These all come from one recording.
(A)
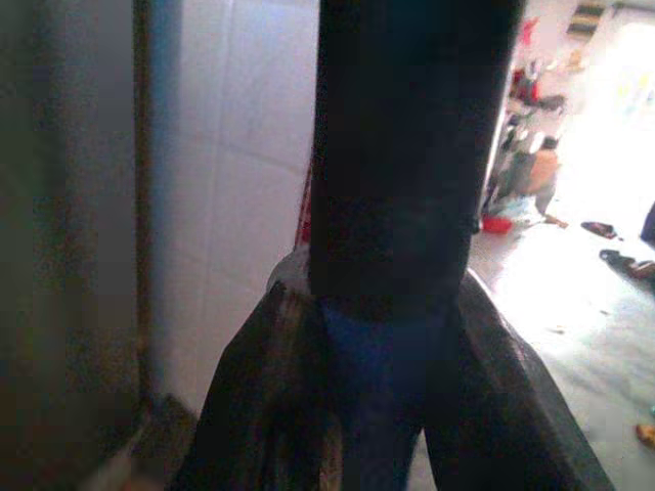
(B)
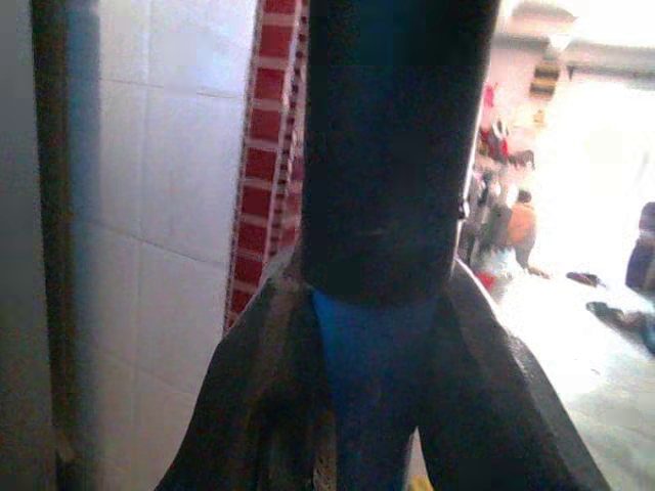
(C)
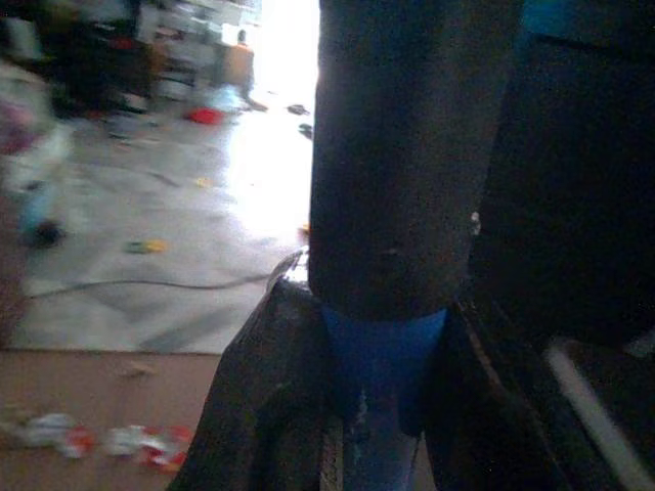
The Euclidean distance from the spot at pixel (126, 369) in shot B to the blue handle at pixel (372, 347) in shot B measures 82 centimeters.
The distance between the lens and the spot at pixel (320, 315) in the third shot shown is 7 centimeters.
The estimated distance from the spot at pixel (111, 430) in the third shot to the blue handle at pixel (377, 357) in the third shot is 110 centimeters.
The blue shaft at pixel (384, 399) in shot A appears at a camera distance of 7 centimeters.
